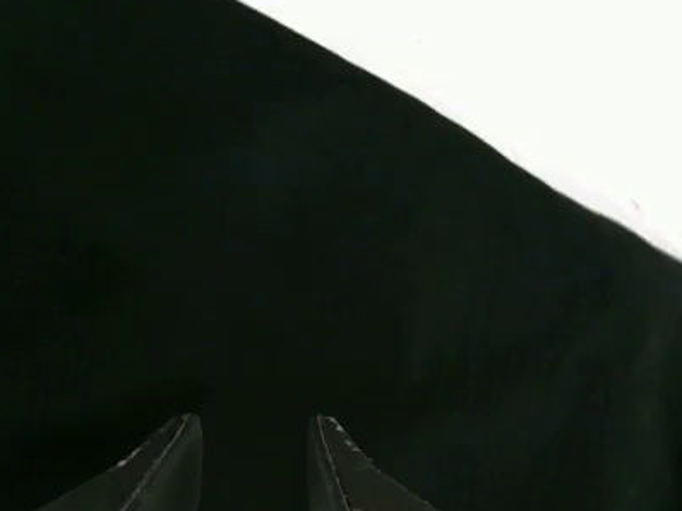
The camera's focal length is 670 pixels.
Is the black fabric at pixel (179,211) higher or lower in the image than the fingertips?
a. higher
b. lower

a

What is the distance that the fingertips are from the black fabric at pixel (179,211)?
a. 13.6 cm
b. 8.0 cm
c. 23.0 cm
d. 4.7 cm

b

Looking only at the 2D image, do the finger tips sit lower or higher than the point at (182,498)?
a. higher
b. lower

a

